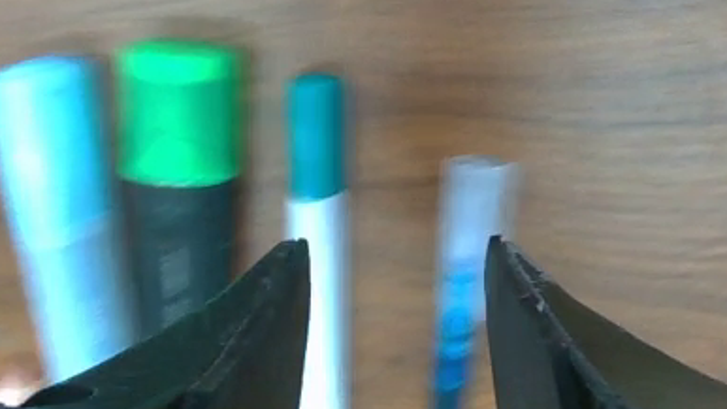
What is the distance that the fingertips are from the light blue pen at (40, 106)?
9.3cm in a straight line.

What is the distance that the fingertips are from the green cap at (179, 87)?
6.6cm in a straight line.

